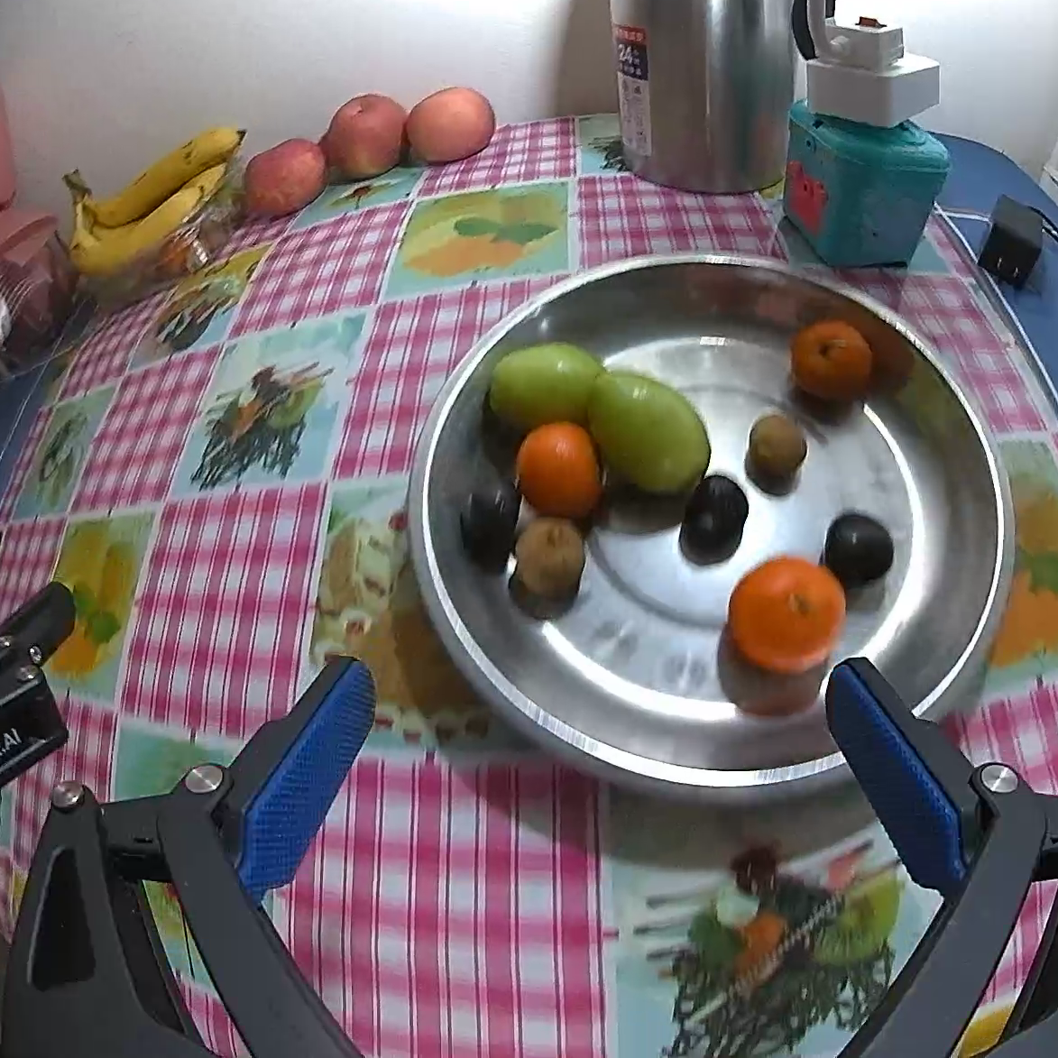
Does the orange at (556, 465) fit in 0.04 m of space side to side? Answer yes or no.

Yes.

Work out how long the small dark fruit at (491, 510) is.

Estimated 0.031 m.

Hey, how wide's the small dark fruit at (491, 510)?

Around 0.021 m across.

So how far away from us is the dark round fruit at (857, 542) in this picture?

I'd say 0.184 m.

